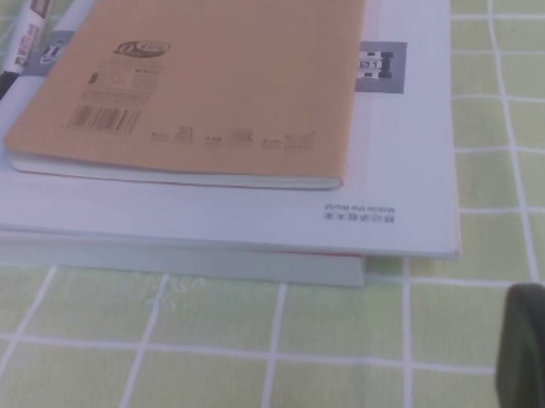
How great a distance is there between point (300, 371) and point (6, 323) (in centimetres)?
11.4

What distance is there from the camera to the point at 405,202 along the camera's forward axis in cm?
27.7

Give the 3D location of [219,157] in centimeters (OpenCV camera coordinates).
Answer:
(-2.2, -1.9, 29.3)

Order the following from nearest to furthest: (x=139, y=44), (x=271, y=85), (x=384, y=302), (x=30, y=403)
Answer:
(x=30, y=403) → (x=384, y=302) → (x=271, y=85) → (x=139, y=44)

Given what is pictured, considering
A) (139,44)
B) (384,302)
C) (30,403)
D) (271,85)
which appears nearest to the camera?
(30,403)

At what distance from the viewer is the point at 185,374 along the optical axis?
0.826ft

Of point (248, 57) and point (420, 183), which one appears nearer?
point (420, 183)

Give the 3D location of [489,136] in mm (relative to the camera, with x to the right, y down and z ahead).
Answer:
(101, -32, 334)

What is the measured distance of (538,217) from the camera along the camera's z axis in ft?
0.967

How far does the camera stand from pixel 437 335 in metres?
0.256

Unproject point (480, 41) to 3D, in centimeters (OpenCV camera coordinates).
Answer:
(11.4, -8.9, 39.2)

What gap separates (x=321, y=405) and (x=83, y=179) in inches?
5.38

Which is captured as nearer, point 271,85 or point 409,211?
point 409,211

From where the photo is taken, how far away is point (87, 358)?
260 mm

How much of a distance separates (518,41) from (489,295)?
181 millimetres

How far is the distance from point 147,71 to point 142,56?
0.014 meters

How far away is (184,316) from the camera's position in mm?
271

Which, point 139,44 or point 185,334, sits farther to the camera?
point 139,44

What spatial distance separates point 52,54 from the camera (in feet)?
1.215

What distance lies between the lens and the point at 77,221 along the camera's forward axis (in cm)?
28.2

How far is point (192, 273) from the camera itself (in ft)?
0.936

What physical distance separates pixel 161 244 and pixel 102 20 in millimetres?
155

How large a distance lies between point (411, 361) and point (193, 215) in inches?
3.90
